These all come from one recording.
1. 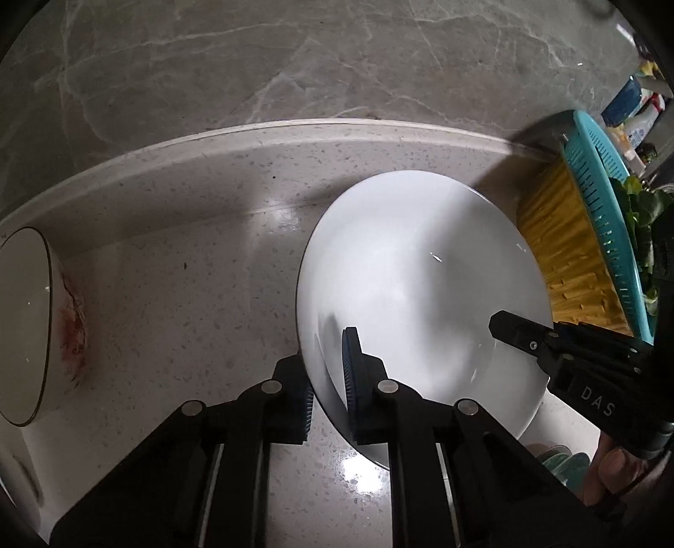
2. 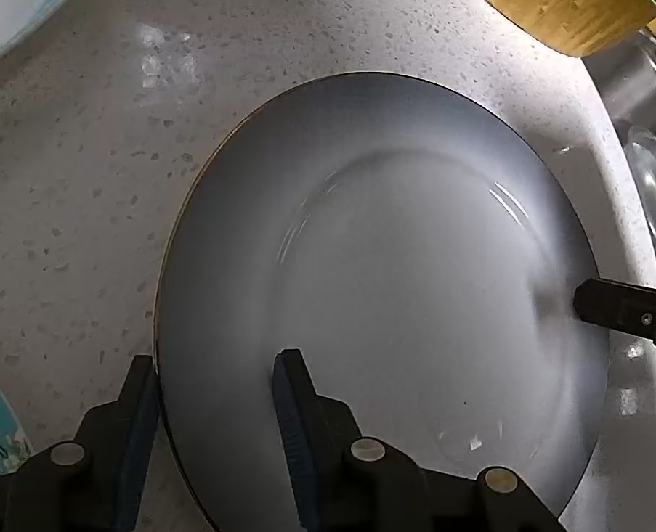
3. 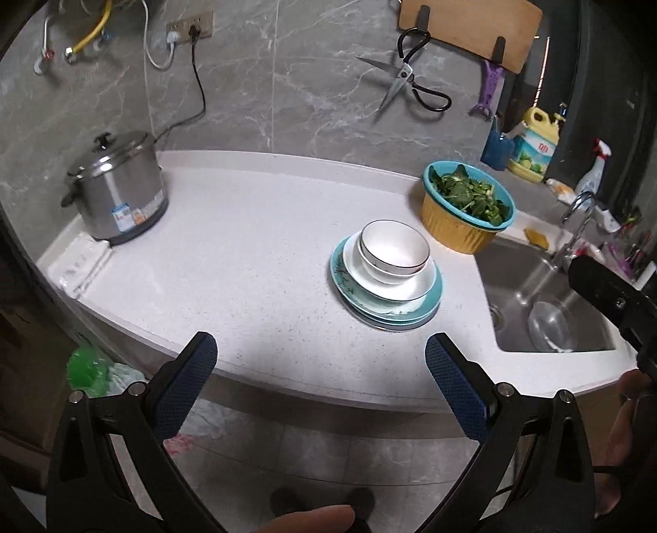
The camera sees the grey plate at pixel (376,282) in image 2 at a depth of 159 mm.
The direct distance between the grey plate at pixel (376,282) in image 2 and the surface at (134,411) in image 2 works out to 96 mm.
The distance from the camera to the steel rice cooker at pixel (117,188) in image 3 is 404 mm.
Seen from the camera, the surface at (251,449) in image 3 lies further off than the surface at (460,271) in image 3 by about 370 mm.
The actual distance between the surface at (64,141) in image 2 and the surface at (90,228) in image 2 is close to 35 mm.
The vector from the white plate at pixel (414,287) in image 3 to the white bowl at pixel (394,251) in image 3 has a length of 74 mm.
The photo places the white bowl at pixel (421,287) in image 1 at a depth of 183 mm.
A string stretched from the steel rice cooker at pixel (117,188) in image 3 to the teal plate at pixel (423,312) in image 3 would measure 674 mm.
